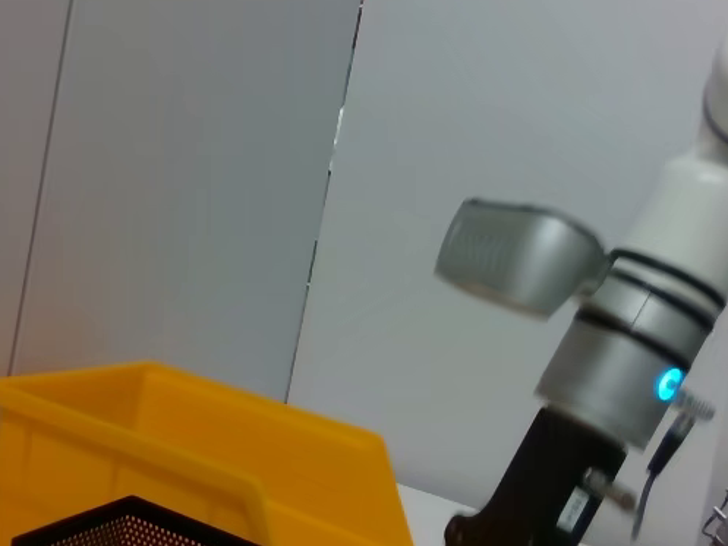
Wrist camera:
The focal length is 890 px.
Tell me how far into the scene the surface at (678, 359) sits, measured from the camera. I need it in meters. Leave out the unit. 0.441
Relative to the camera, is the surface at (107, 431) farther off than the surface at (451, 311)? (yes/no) no
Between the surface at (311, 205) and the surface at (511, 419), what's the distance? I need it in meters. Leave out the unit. 0.278
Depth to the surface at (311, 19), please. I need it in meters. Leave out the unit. 0.782
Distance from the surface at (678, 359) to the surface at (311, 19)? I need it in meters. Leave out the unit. 0.475
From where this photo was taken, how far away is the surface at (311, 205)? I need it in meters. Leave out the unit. 0.865
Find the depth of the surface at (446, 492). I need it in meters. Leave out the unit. 0.863
